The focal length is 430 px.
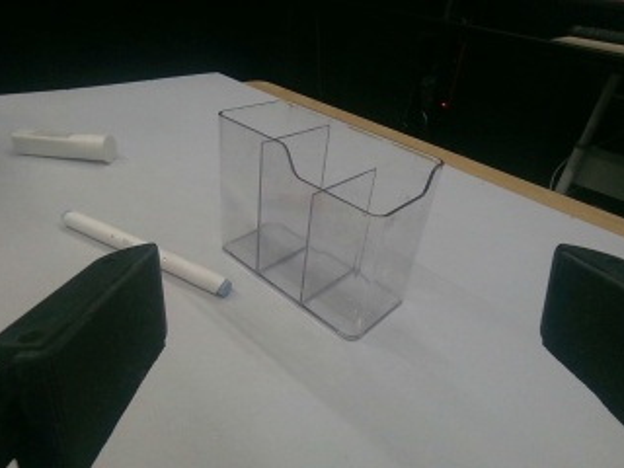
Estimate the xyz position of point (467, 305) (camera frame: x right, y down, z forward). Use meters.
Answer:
(0.105, 0.048, 0.288)

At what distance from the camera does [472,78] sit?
2.04m

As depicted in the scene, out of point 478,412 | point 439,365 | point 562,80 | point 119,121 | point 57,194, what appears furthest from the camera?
point 562,80

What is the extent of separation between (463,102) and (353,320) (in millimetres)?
2160

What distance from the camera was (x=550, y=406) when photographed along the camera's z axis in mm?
224

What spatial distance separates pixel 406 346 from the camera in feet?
0.82

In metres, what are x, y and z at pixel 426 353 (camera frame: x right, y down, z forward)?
(0.066, 0.070, 0.246)

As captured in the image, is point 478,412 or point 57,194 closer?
point 478,412

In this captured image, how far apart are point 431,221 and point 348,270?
0.603ft

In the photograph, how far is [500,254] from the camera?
348 mm

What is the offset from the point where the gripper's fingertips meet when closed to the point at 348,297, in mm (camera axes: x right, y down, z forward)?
(12, 28, 121)

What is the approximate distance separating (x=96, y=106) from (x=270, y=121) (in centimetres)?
36.4

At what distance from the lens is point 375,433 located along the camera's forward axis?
0.20m

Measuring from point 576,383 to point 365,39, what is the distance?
5.342 ft

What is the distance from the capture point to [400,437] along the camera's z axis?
19.9 centimetres

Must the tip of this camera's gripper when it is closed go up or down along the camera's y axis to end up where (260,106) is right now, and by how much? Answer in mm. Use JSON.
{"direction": "up", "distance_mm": 91}

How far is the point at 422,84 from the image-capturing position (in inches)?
80.20

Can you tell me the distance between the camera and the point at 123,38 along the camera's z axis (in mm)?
1071

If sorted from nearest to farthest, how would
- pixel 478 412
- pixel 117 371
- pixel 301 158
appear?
pixel 117 371, pixel 478 412, pixel 301 158

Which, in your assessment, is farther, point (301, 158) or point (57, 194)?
point (57, 194)

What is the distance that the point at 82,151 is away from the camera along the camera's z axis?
395mm

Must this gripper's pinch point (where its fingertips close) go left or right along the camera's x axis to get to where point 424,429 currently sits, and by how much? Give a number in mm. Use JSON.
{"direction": "right", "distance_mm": 46}

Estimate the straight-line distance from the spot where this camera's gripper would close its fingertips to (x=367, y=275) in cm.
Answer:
11.0

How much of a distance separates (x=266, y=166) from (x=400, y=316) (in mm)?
126

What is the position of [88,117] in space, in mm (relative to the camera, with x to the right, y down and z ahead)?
(-268, -139, 503)

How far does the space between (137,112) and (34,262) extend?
0.32 metres
